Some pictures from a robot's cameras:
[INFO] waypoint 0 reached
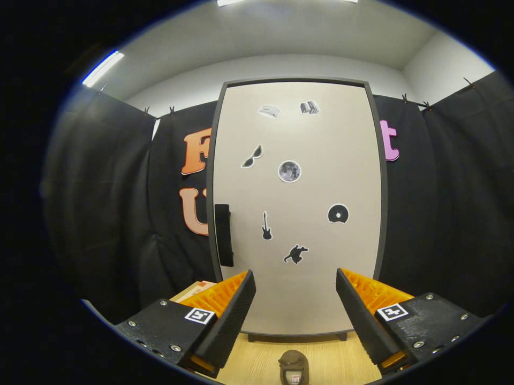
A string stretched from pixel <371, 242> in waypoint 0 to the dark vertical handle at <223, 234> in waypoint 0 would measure 30.0 centimeters.
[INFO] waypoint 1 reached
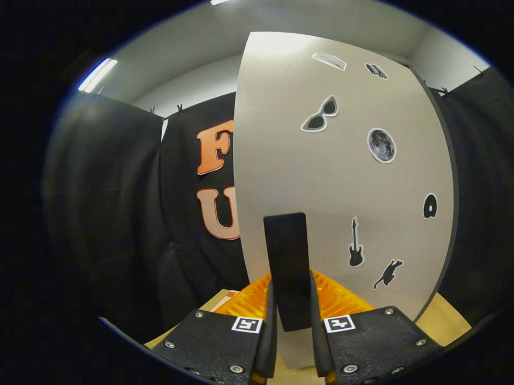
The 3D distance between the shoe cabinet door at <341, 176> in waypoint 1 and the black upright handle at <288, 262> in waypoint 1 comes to 11.4 centimeters.
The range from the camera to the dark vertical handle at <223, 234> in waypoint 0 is 32.8 centimeters.
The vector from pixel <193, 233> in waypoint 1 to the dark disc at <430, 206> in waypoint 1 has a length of 100.5 centimeters.
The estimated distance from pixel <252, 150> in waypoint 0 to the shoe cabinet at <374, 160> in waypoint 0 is 25.2 centimeters.
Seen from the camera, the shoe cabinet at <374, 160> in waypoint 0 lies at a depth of 29.1 centimeters.
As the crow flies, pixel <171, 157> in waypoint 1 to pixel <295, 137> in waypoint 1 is 103.8 centimeters.
